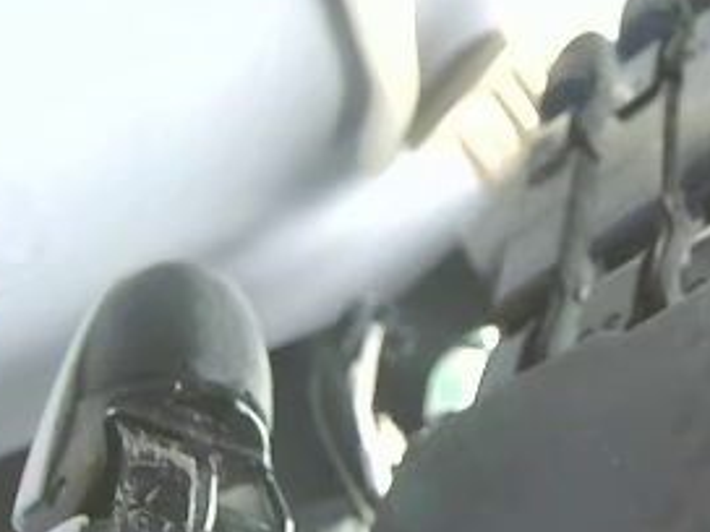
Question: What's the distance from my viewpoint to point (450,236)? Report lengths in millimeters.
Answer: approx. 795 mm

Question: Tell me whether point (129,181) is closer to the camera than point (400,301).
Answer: yes

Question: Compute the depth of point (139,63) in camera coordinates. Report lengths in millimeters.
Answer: approx. 284 mm

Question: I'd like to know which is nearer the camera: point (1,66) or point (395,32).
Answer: point (1,66)

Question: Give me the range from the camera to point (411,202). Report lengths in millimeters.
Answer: approx. 604 mm

